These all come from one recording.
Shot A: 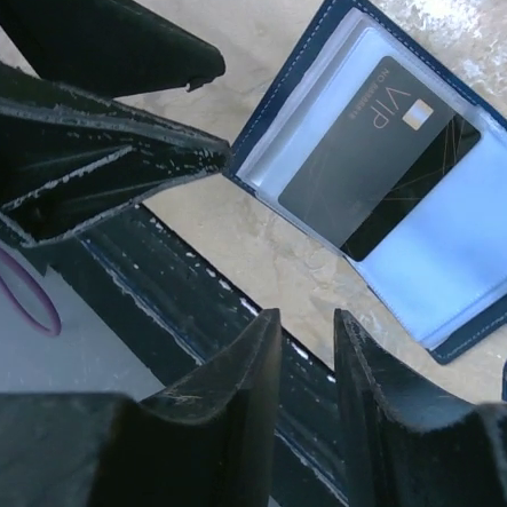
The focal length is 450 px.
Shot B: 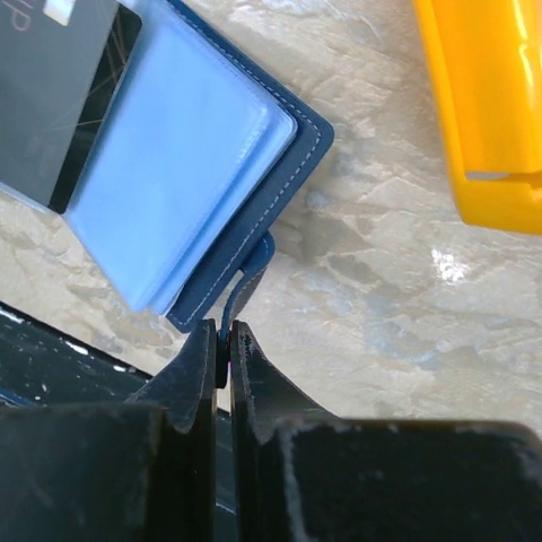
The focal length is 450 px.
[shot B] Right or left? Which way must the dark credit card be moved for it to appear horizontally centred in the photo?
right
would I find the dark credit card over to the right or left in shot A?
right
